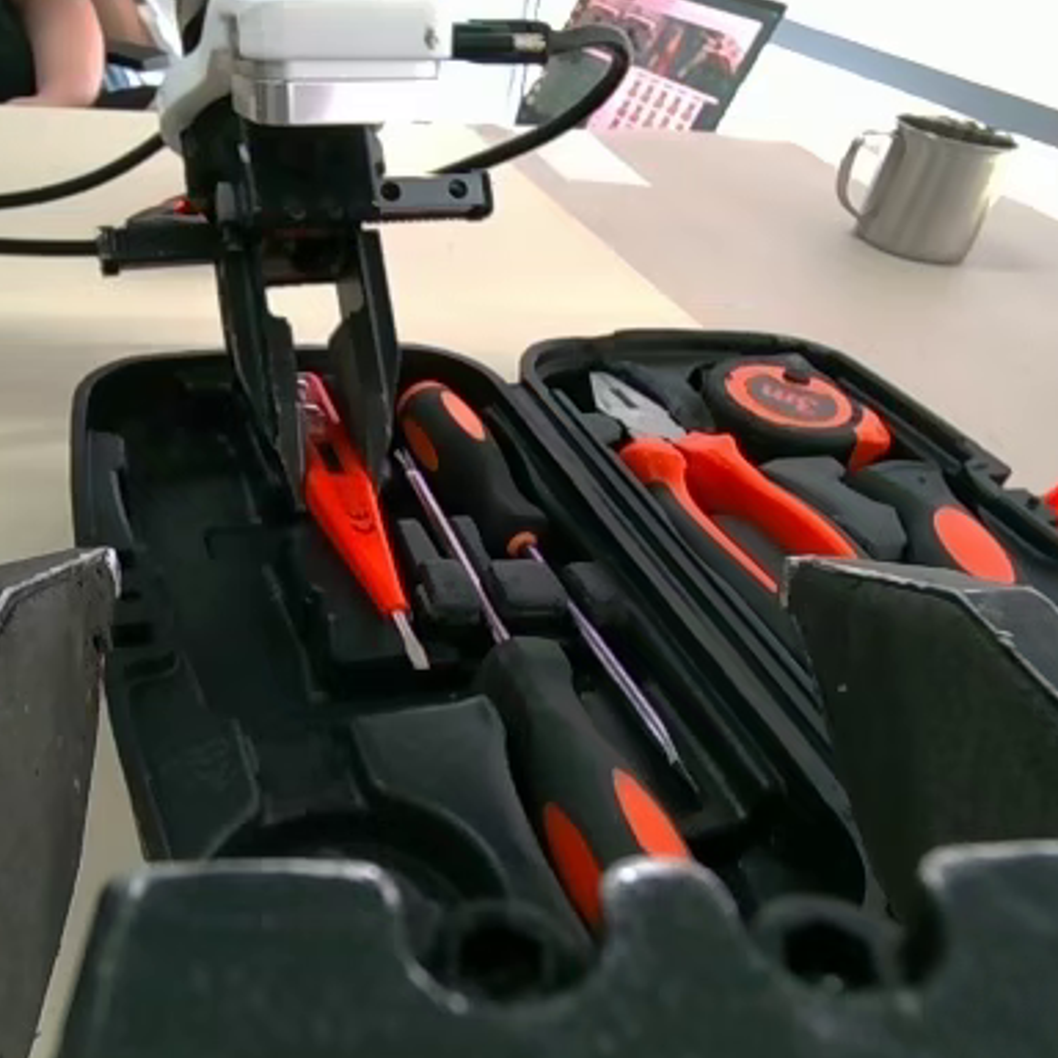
The camera sees the tester at a depth of 11.5 inches.
The span of the tester from edge to edge is 0.8 inches.
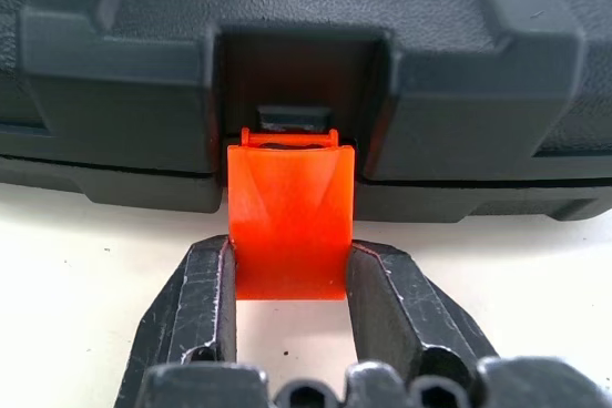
The camera sees the small orange plastic latch at a depth of 3.8 inches.
The span of the small orange plastic latch from edge to edge is 1.1 inches.
